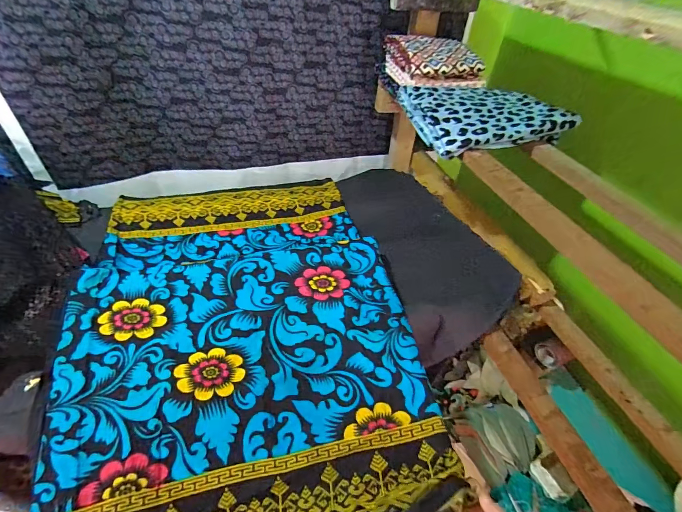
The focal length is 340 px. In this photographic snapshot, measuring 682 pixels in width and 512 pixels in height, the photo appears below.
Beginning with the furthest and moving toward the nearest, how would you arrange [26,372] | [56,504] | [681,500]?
1. [681,500]
2. [26,372]
3. [56,504]

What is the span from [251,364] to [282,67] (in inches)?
27.15

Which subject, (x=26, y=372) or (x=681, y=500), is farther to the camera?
(x=681, y=500)

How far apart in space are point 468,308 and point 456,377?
247 mm

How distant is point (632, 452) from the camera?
68.0 centimetres

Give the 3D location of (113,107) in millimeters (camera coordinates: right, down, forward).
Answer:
(-521, -339, 782)

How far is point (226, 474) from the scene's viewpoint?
0.430 m

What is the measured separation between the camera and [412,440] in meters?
0.438

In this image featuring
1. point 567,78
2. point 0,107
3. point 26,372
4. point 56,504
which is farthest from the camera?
point 567,78

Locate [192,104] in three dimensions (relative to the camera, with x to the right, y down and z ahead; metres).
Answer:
(-0.358, -0.364, 0.823)

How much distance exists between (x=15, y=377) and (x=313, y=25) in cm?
85.3

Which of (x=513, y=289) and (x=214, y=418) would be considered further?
(x=513, y=289)

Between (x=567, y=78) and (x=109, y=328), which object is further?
(x=567, y=78)

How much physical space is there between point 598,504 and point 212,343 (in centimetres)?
54.5

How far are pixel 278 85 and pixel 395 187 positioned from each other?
382 mm

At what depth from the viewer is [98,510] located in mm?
384

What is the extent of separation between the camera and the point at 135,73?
0.756 m

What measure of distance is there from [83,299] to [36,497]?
0.245m

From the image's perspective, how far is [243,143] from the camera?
0.907 meters

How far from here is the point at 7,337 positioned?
0.460m

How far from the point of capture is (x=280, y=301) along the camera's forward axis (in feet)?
1.808

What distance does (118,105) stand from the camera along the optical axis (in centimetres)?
78.5

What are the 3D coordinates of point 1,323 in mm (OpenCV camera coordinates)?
(-447, 89, 450)
